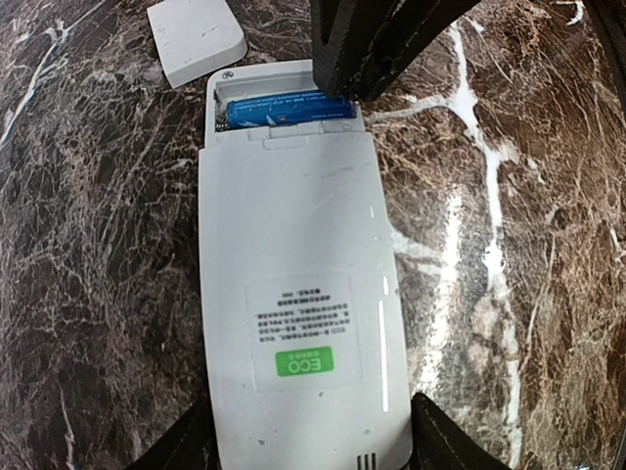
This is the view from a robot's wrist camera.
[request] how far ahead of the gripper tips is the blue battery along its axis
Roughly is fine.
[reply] Approx. 5 cm
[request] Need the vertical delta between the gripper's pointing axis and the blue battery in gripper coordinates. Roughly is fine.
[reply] Up 8 cm
